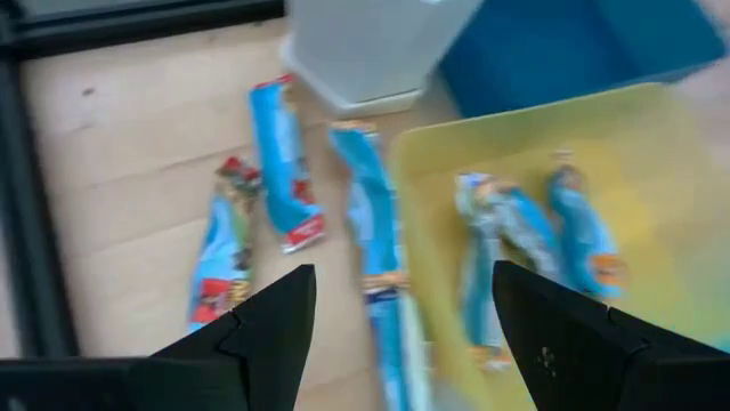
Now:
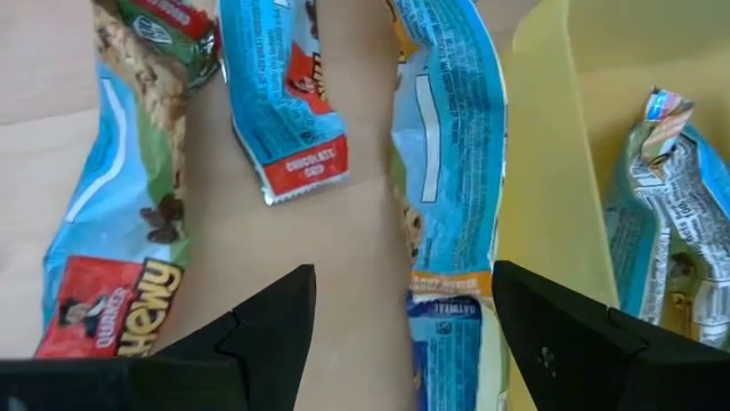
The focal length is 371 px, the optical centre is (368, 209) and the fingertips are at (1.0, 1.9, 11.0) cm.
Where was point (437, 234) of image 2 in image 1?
[373, 255]
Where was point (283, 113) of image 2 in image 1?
[291, 206]
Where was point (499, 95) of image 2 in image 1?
[388, 186]
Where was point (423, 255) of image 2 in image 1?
[368, 267]
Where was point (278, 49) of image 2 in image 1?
[288, 179]
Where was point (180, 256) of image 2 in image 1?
[249, 276]
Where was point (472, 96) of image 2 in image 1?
[378, 189]
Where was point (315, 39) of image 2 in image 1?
[307, 172]
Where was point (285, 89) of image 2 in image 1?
[292, 196]
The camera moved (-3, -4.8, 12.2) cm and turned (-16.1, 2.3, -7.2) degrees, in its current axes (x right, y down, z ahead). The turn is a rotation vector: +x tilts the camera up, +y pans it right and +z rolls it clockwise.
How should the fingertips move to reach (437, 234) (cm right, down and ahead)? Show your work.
Match in image 1: (373, 255)
Lens distortion: small
Without the rotation = (373, 255) rotated by (16.1, -2.3, 7.2) degrees = (359, 150)
Disparity in y = 150 − 234 = -84 px
Pixels from centre = 150 − 209 = -59 px
Depth = (focal length × move down − pixels from centre × move ahead) / disparity = (371 × (-4.8) − (-59) × 12.2) / (-84) = (-1780.8 − (-719.8)) / (-84) = -1061 / (-84) = 12.6 cm
Right of the camera = (x − centre x) × depth / focal length = (437 − 368) × 12.6 / 371 = 2.3 cm
Down from the camera = (y − centre y) × depth / focal length = (234 − 209) × 12.6 / 371 = 0.8 cm
Offset = (right, down, depth) − fingertips = (2.3, 0.8, 12.6) − (1.0, 1.9, 11.0) = (1.3, -1.1, 1.6) cm
Between the fingers? no
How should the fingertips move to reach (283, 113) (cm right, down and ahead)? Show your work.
Match in image 1: (291, 206)
Lens distortion: small
Without the rotation = (291, 206) rotated by (16.1, -2.3, 7.2) degrees = (279, 87)
Disparity in y = 87 − 113 = -26 px
Pixels from centre = 87 − 209 = -122 px
Depth = (focal length × move down − pixels from centre × move ahead) / disparity = (371 × (-4.8) − (-122) × 12.2) / (-26) = (-1780.8 − (-1488.4)) / (-26) = -292.4 / (-26) = 11.2 cm
Right of the camera = (x − centre x) × depth / focal length = (283 − 368) × 11.2 / 371 = -2.6 cm
Down from the camera = (y − centre y) × depth / focal length = (113 − 209) × 11.2 / 371 = -2.9 cm
Offset = (right, down, depth) − fingertips = (-2.6, -2.9, 11.2) − (1.0, 1.9, 11.0) = (-3.6, -4.8, 0.2) cm
Between the fingers? no
